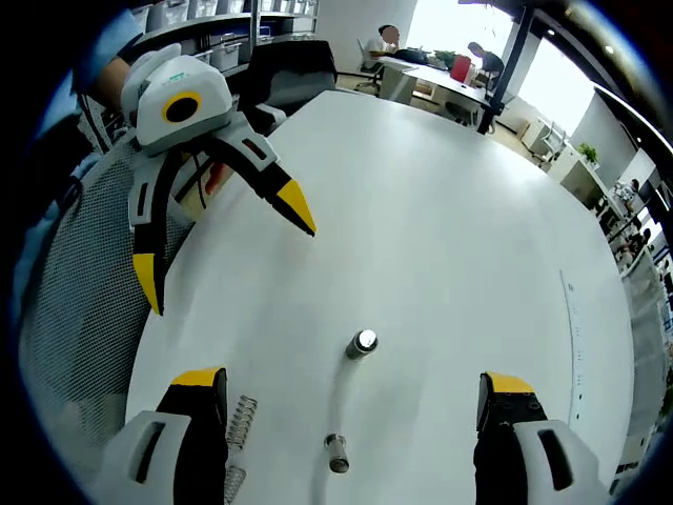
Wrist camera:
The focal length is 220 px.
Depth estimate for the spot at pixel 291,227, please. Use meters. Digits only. 0.243
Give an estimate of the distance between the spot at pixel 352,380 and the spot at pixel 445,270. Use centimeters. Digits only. 15.6
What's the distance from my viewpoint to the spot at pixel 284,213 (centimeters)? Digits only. 18.4
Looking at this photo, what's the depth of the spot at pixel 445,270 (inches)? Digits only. 9.4
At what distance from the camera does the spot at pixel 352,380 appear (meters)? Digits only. 0.174
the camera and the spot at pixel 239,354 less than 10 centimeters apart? No.
